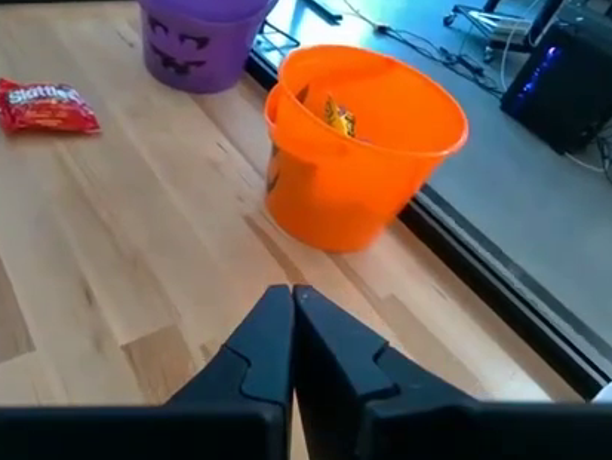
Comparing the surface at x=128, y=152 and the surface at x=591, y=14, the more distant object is the surface at x=591, y=14.
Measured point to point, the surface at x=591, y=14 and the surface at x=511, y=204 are one hundred sixteen centimetres apart.
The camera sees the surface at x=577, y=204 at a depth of two hundred thirty-seven centimetres.
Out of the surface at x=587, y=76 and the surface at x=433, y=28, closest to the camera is the surface at x=587, y=76.
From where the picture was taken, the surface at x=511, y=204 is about two hundred twenty centimetres away.
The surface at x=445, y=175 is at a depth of two hundred twenty-one centimetres.
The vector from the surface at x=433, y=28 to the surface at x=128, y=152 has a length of three hundred forty-eight centimetres.
